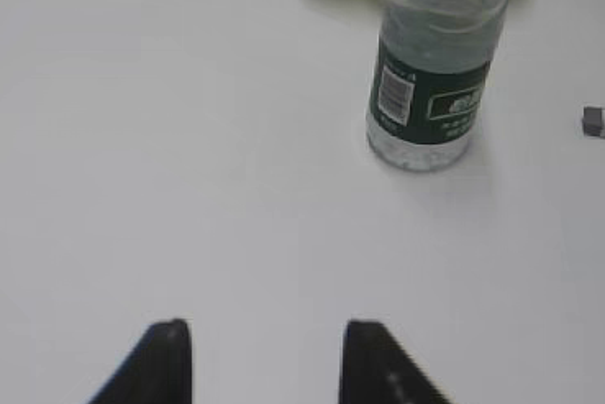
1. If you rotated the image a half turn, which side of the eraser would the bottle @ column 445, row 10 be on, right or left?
Right
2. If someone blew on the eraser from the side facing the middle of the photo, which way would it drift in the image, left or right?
Right
